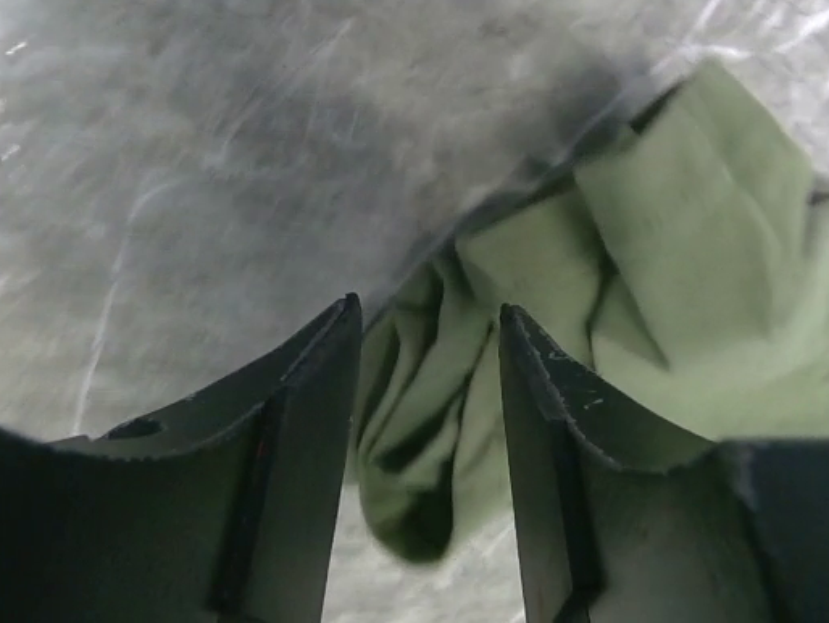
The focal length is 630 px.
1. Is the green cloth at 752,304 sitting left or right of the fingertips?
Right.
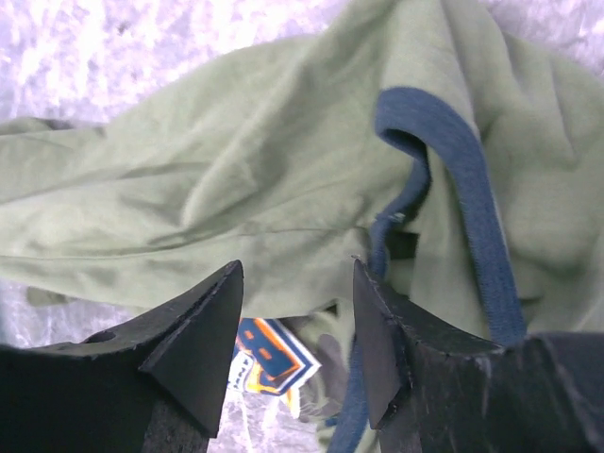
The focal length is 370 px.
2. Is the green cloth at 255,162 sitting left or right of the fingertips?
Left.
